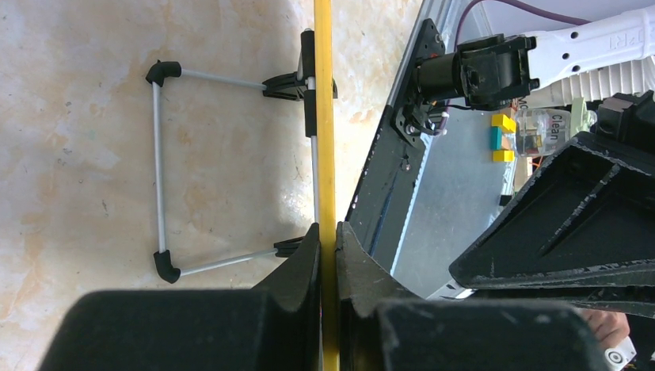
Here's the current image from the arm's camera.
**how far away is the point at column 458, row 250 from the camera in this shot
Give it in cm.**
65.4 centimeters

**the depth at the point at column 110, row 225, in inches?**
8.8 inches

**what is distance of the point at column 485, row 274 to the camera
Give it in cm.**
14.9 centimeters

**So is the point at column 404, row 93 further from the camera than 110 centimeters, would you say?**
no

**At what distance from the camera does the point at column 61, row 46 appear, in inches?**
7.9 inches

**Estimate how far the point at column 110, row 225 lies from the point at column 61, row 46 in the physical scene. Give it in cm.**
11.2 centimeters

